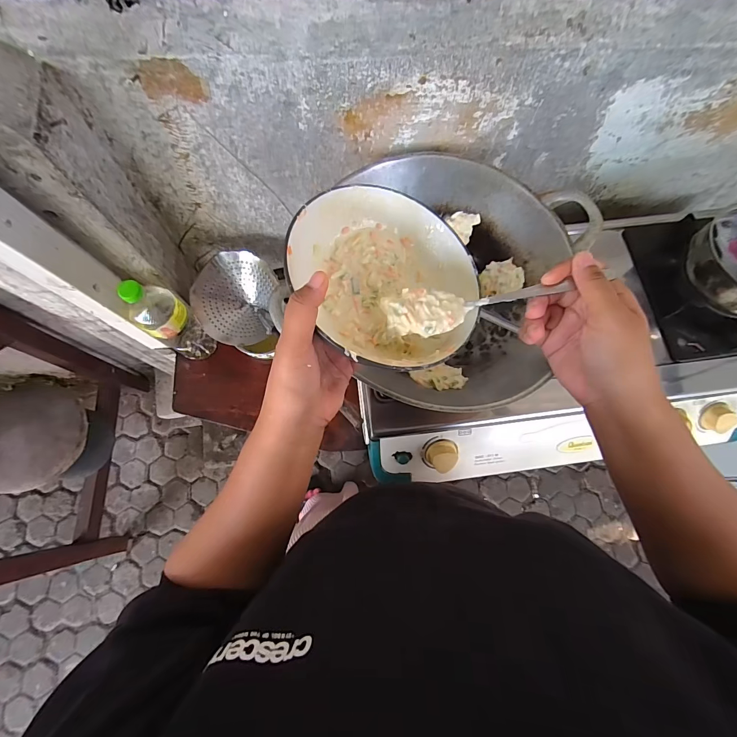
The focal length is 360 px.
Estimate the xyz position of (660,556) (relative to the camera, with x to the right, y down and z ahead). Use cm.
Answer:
(24.8, 16.0, 30.8)

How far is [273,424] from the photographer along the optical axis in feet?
0.903

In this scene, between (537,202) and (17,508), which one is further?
(17,508)

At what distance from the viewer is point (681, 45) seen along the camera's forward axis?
44.5 centimetres

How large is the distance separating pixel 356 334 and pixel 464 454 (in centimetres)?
39.7

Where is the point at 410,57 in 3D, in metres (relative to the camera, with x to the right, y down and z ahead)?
(0.050, -0.367, 0.427)

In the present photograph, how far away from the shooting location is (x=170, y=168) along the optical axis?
0.547 meters

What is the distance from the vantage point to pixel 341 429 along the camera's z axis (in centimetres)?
72.8

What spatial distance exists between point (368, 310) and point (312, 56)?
32.8 centimetres

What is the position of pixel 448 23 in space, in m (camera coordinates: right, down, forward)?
(0.092, -0.396, 0.415)

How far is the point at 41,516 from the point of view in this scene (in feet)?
4.388

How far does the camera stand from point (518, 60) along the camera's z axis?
0.442 metres

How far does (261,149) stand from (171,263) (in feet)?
0.961

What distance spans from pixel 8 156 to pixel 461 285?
48.8 cm

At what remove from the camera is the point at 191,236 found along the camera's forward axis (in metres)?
0.698

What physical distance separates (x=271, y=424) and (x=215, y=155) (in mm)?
463

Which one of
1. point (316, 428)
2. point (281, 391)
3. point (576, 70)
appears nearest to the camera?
point (281, 391)

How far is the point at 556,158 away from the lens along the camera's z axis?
1.952 feet

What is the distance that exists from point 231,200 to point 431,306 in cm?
49.5

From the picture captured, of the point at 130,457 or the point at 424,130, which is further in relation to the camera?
the point at 130,457

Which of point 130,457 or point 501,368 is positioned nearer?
point 501,368

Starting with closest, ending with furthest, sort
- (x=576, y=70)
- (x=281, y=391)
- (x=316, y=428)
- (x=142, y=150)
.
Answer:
(x=281, y=391) → (x=316, y=428) → (x=576, y=70) → (x=142, y=150)

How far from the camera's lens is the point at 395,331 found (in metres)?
0.292
